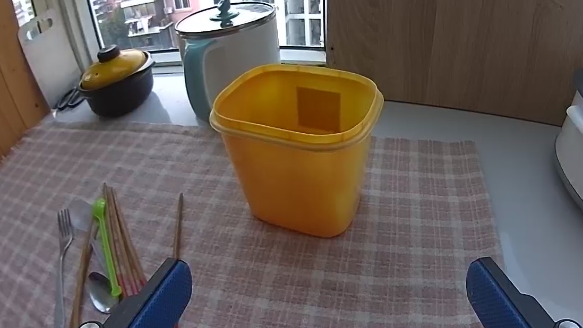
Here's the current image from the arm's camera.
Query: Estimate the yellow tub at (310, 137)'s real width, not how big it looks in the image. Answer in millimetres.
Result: The span of the yellow tub at (310, 137) from edge to edge is 137 mm.
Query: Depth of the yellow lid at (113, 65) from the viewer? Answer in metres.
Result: The camera is separated from the yellow lid at (113, 65) by 0.497 m.
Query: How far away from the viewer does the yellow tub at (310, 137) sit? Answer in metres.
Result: The range from the camera to the yellow tub at (310, 137) is 0.239 m.
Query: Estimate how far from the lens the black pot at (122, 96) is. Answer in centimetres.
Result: The black pot at (122, 96) appears at a camera distance of 51.3 cm.
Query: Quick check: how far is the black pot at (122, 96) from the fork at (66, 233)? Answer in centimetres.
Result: distance from the black pot at (122, 96) to the fork at (66, 233) is roughly 28.9 cm
